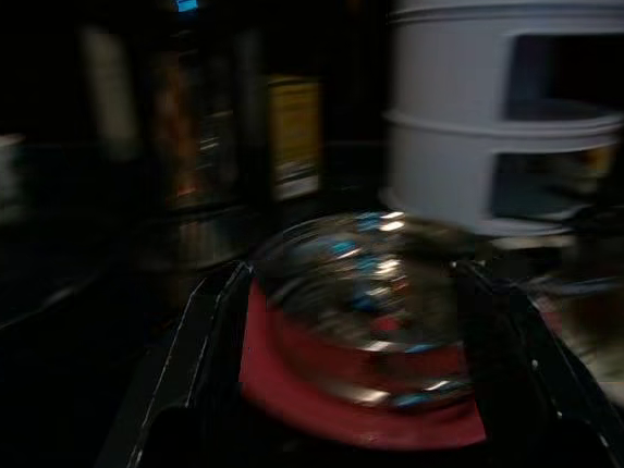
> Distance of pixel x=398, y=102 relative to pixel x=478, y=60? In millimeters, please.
105 millimeters
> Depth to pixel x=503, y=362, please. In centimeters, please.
7.9 centimeters
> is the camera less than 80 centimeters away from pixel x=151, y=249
yes
